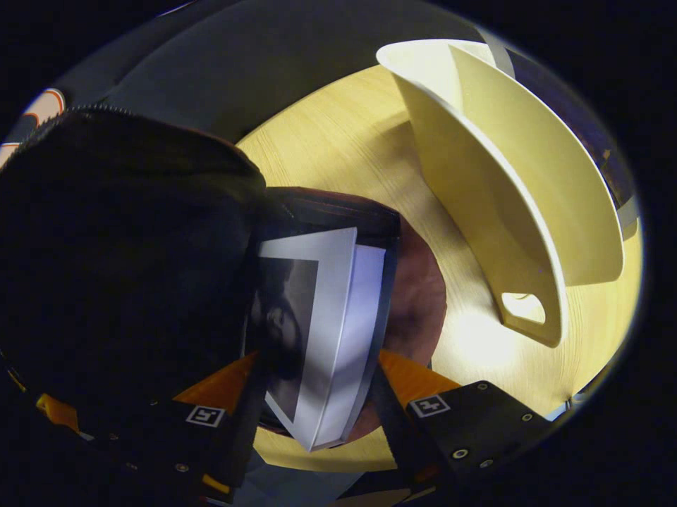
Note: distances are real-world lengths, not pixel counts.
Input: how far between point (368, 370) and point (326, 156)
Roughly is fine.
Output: 30 centimeters
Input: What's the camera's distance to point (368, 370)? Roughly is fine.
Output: 10 centimeters
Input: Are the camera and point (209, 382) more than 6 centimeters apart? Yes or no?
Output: Yes
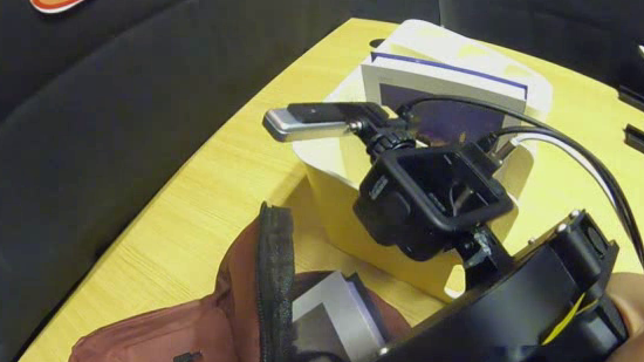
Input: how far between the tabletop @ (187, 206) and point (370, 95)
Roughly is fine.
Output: 35 centimeters
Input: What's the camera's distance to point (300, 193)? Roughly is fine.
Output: 58 centimeters
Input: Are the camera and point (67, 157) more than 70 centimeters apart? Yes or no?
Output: No
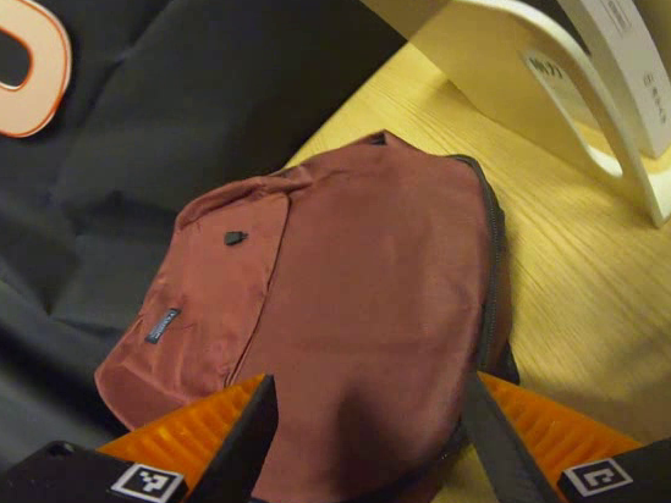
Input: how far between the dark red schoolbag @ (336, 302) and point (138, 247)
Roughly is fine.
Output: 53 centimeters
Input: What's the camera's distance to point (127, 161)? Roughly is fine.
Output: 52 centimeters
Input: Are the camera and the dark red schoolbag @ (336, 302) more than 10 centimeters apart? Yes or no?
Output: Yes
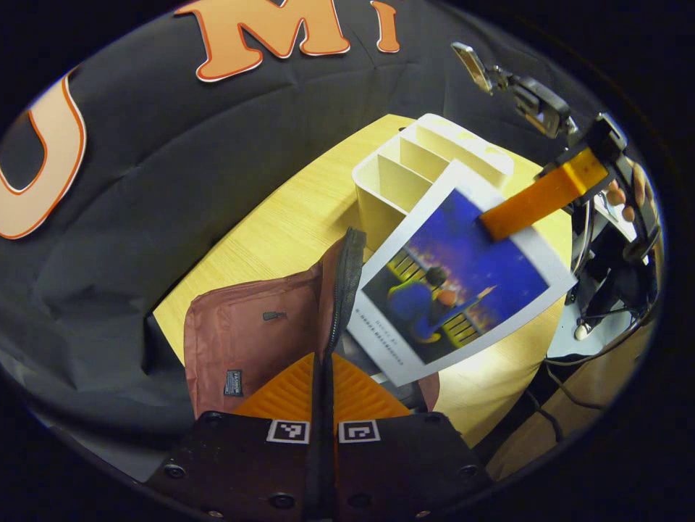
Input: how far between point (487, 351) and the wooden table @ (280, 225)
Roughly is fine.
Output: 54 centimeters
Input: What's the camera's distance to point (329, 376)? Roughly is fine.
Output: 11 centimeters
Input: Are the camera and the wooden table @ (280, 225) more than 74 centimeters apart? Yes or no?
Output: No
